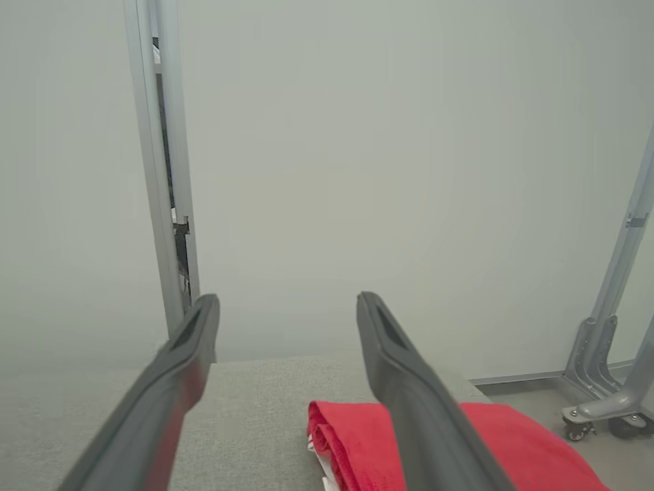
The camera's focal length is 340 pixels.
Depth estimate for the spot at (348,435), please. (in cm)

23.3

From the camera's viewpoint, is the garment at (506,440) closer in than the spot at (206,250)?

Yep

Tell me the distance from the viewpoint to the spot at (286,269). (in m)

0.694

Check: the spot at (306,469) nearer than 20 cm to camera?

Nope

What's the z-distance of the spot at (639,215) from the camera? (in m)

0.834

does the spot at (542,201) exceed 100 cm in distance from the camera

Nope

